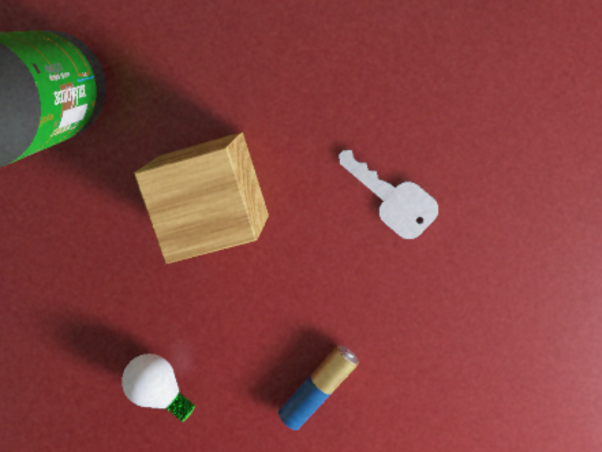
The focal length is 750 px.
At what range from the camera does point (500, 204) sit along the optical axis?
370 millimetres

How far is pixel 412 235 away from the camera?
37.5cm

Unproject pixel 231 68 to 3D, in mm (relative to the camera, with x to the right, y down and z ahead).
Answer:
(-34, -76, 363)

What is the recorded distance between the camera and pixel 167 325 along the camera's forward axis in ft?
1.320

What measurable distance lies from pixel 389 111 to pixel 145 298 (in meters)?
0.160

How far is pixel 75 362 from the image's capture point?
16.25 inches

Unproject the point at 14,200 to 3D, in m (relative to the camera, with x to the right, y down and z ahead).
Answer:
(-0.149, -0.014, 0.390)

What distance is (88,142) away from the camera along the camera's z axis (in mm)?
379

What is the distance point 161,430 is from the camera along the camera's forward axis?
0.420m

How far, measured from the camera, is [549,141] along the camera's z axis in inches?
14.18

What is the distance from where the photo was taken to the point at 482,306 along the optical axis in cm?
38.5
